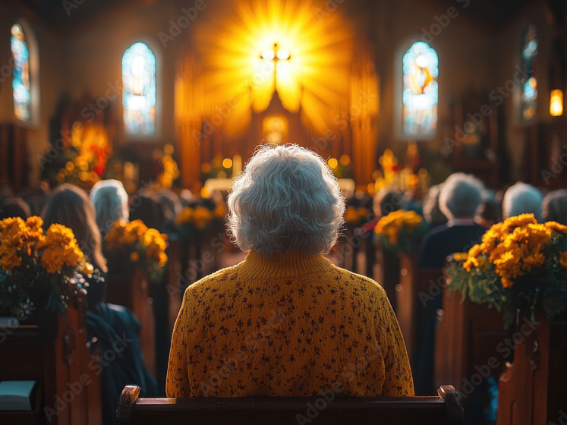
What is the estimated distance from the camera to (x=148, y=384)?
9.16ft

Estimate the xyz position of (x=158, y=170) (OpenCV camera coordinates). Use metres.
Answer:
(-3.08, -1.04, 13.07)

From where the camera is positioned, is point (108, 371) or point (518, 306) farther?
point (108, 371)

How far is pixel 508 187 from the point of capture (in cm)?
1159

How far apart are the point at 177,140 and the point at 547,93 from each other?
8.74 meters

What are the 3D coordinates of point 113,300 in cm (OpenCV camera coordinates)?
(-102, 53, 320)

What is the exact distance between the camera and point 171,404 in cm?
118

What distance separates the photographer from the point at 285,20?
14766mm

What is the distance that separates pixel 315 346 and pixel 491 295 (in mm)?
1071

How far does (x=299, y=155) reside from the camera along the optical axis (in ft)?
4.66

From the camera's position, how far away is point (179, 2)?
1424cm

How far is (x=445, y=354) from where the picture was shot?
2.97 metres

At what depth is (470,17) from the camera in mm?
13954

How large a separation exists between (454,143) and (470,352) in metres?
11.3

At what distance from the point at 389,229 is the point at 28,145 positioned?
1010 centimetres

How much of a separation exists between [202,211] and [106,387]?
3.14 meters

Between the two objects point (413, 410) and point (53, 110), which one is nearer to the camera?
point (413, 410)

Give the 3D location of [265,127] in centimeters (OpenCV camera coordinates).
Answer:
(-47, -221, 1375)

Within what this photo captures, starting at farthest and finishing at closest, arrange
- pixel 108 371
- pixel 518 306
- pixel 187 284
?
pixel 187 284
pixel 108 371
pixel 518 306

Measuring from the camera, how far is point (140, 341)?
3205 mm

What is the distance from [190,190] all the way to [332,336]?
12566mm

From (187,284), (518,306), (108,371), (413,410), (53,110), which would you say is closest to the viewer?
(413,410)
